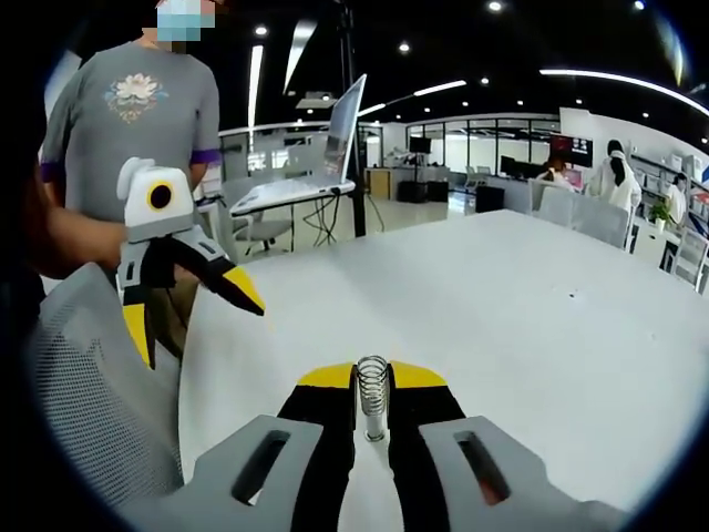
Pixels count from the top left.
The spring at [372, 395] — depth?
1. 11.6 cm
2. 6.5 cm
1. 11.6 cm
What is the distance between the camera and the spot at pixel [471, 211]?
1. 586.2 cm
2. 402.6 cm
2. 402.6 cm
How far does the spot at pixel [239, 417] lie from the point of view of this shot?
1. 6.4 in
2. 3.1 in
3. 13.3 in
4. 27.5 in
1. 6.4 in
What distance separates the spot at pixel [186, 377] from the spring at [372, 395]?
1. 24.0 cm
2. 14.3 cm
1. 24.0 cm
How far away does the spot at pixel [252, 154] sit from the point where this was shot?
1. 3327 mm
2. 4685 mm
2. 4685 mm
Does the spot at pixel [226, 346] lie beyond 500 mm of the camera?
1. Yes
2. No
2. No
